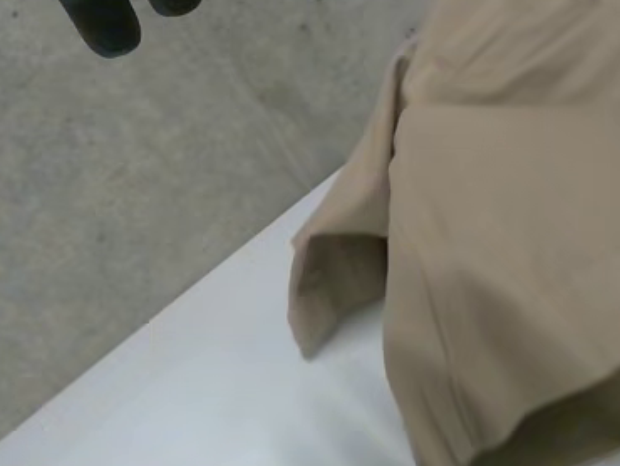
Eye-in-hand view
Which has the larger distance to the camera, the spot at pixel x=41, y=265 or the spot at pixel x=206, y=441? The spot at pixel x=41, y=265 is further away.
depth from camera for the spot at pixel x=138, y=280
[mm] Depth: 700 millimeters.
The spot at pixel x=205, y=341 or the spot at pixel x=315, y=386, farther from camera? The spot at pixel x=205, y=341 is more distant.
Looking at this photo, what's the depth of the spot at pixel x=356, y=86? [mm] Somewhere near 744 millimeters.
How far is the spot at pixel x=267, y=421 from me, looking through this camera? [mm] Estimated at 485 millimeters.
Not the pixel distance, the real one: how far is the spot at pixel x=267, y=421 from the spot at pixel x=356, y=86? [mm] Estimated: 407 millimeters.
